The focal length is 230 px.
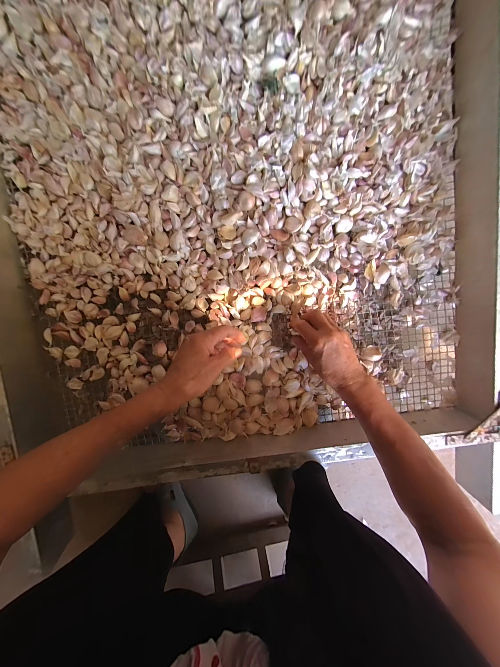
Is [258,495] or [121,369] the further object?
[258,495]

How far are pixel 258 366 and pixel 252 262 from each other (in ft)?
0.60

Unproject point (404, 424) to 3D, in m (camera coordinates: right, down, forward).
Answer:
(0.209, 0.123, 0.312)

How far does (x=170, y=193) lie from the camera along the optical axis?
38.8 centimetres

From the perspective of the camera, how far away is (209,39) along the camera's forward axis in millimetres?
360

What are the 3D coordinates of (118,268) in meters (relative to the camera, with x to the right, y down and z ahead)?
(-0.233, -0.115, 0.408)

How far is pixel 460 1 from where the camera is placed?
0.37 metres

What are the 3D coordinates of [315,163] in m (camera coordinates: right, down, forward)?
(0.109, -0.284, 0.387)

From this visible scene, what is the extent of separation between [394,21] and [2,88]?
2.082ft

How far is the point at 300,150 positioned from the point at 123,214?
314 millimetres

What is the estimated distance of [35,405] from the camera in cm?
39.5

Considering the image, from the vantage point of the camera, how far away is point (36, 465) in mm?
219

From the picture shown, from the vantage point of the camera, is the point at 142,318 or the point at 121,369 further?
the point at 142,318

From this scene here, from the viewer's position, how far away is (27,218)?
0.39m

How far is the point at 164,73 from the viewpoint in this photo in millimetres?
365

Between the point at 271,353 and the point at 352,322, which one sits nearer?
the point at 271,353

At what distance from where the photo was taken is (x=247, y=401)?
42.0cm

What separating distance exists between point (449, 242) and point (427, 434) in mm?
331

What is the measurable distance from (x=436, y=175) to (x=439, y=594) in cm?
58.6

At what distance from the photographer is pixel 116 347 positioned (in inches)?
16.37

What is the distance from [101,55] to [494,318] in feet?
2.40
